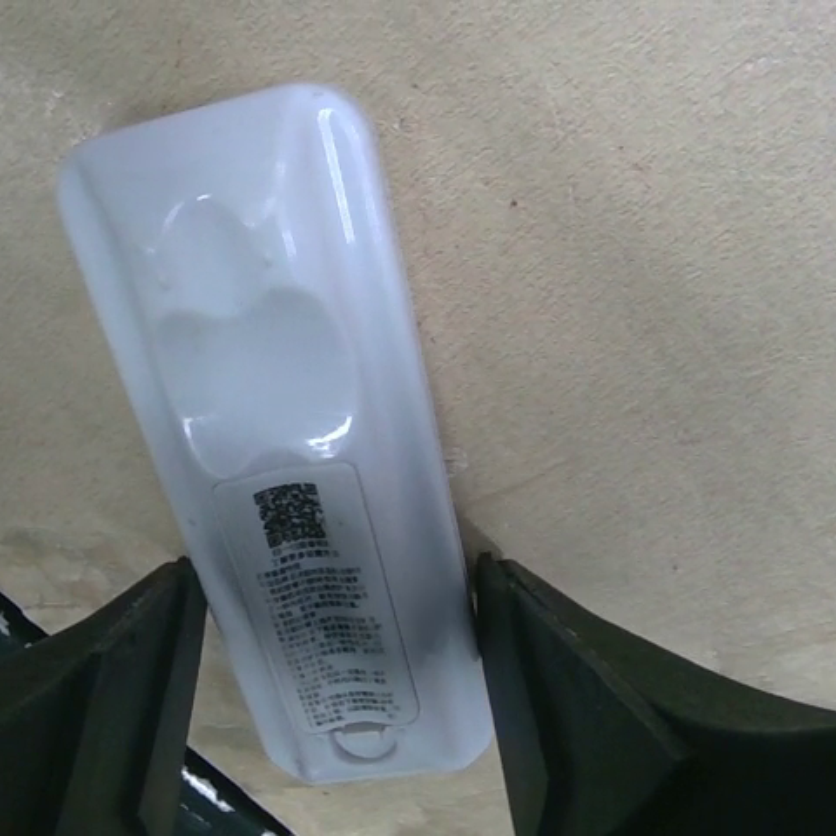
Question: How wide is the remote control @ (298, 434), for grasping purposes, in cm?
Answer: Roughly 4.7 cm

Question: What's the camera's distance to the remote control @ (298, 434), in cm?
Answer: Roughly 11.8 cm

